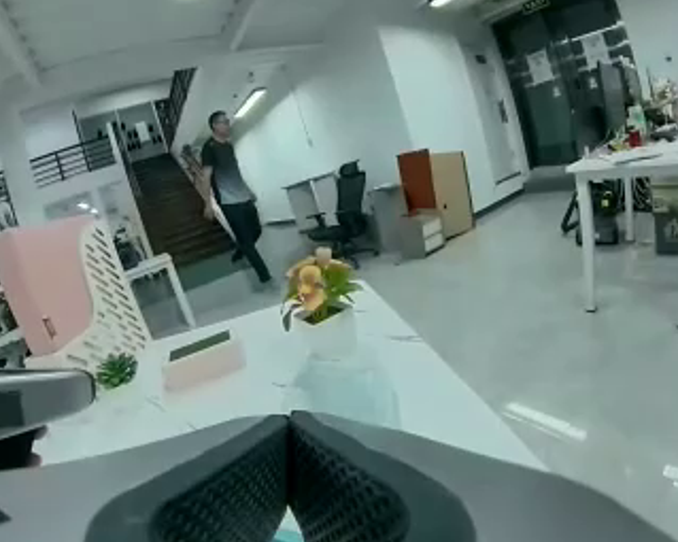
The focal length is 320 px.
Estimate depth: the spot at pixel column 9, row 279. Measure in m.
0.32 m.
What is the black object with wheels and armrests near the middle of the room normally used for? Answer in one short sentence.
It is normally used for sitting on at a desk.
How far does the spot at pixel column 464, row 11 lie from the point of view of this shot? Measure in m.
3.61 m.
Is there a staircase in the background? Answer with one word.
Yes
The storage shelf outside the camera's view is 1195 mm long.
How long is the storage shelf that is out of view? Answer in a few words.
1195 mm
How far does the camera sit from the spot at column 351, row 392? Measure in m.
0.29 m.
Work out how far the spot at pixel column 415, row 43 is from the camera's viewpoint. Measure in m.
3.16 m.
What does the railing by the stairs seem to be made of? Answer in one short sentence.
It seems to be made of metal.
